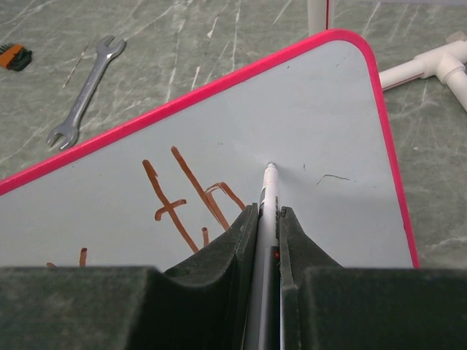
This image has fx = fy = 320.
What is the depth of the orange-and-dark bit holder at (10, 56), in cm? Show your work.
True size ≈ 5.2 cm
Edge pixels: (3, 68), (19, 44)
Apparent size = √((19 - 3)² + (68 - 44)²) = 29 px
Depth = focal length · true size / apparent size = 320 · 5.2 / 29 = 57.4 cm
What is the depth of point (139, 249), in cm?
18.7
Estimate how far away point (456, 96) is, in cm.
42.5
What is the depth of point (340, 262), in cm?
23.5
